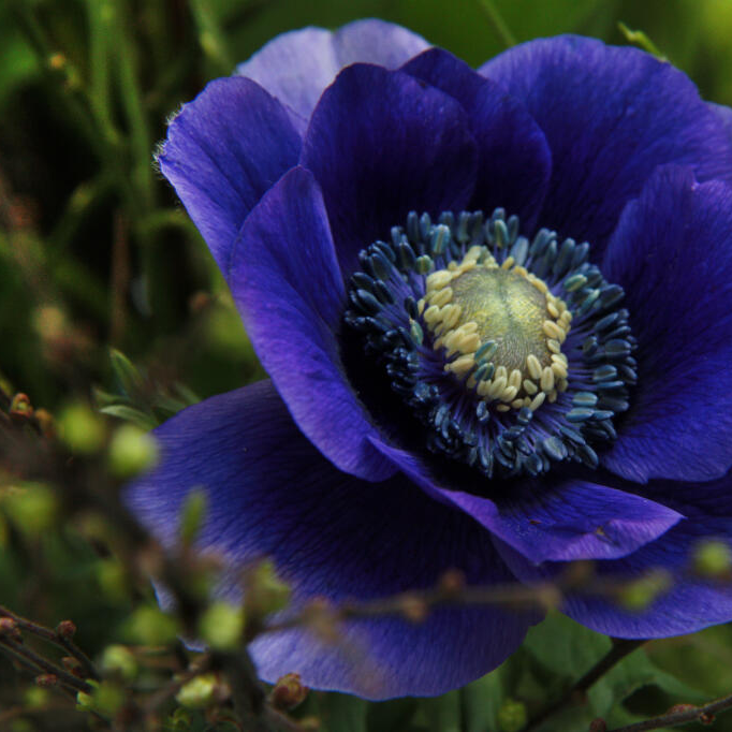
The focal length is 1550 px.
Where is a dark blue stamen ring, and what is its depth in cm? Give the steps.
Pixel: (497, 338)
Edge pixels: (371, 244), (613, 430)
Size in pixels = sqrt((613 - 371)**2 + (430 - 244)**2) = 305 px
Physical size ~ 3.1 cm
Depth = focal length * physical size / size in pixels = 1550 * 3.1 / 305 = 15.8 cm
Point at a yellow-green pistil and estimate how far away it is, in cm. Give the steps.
Pixel: (499, 330)
Edge pixels: (448, 264), (556, 398)
Size in pixels = sqrt((556 - 448)**2 + (398 - 264)**2) = 172 px
Physical size ~ 1.8 cm
Depth = focal length * physical size / size in pixels = 1550 * 1.8 / 172 = 16.2 cm
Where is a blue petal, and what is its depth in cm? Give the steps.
Pixel: (330, 550)
Edge pixels: (158, 427), (491, 669)
Size in pixels = sqrt((491 - 158)**2 + (669 - 427)**2) = 412 px
Physical size ~ 3.6 cm
Depth = focal length * physical size / size in pixels = 1550 * 3.6 / 412 = 13.5 cm
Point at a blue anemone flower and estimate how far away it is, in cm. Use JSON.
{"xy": [494, 345], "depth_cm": 15.5}
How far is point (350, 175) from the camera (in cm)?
14.9
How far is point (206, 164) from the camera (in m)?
0.14
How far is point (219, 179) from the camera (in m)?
0.14
